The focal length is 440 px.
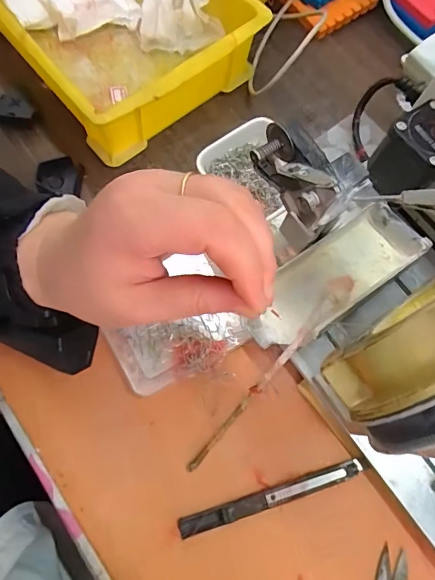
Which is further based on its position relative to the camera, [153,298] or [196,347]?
[196,347]

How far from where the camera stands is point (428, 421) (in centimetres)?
16.8

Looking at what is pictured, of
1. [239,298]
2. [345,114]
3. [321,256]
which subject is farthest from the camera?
[345,114]

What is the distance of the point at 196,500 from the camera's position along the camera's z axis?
1.036 feet

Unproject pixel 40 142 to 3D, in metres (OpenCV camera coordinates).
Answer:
(-0.157, -0.130, 0.378)

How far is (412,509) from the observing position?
308 millimetres

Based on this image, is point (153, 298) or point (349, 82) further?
point (349, 82)

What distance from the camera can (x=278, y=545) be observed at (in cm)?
31.0

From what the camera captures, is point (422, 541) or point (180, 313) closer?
point (180, 313)

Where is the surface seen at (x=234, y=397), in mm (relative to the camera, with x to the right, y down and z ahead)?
(12, 78, 338)

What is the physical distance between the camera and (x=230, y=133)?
1.205 feet

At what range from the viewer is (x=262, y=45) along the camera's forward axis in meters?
0.42

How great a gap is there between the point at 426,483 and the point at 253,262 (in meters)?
0.23

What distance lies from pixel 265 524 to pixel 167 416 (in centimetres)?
9.5

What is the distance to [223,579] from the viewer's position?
0.30 metres

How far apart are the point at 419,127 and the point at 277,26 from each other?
226 millimetres

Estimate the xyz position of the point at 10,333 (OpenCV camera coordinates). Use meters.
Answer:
(-0.131, 0.027, 0.281)

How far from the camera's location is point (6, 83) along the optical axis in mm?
394

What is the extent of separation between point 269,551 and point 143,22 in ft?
1.49

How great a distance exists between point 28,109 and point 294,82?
0.25 meters

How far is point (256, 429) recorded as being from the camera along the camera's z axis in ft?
1.08

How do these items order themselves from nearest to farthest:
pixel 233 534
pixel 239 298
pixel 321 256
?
pixel 239 298 < pixel 233 534 < pixel 321 256

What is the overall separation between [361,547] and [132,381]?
189 mm
